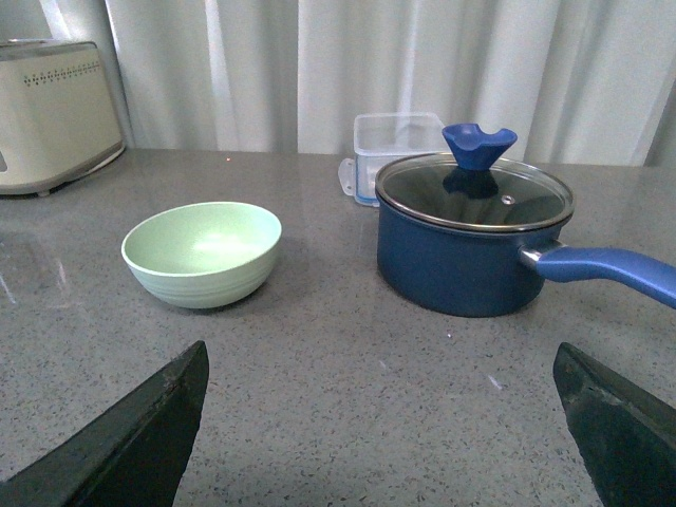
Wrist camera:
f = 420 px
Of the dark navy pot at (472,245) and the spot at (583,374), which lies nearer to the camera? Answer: the spot at (583,374)
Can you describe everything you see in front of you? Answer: A speckled grey countertop holds a pale green bowl, a dark blue lidded pan with a long handle, a clear plastic container and part of a cream-coloured appliance. A white curtain hangs behind them. Two dark gripper fingers reach in from the bottom corners.
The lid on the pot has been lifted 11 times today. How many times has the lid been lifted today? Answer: 11 times
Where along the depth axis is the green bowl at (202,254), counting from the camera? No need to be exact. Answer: 42 cm
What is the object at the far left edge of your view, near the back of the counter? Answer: A cream-coloured appliance, possibly a toaster
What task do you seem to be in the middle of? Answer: Unclear; perhaps handling kitchenware
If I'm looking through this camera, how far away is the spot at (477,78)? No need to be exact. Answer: 67 cm
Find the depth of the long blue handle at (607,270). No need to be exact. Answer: 26 cm
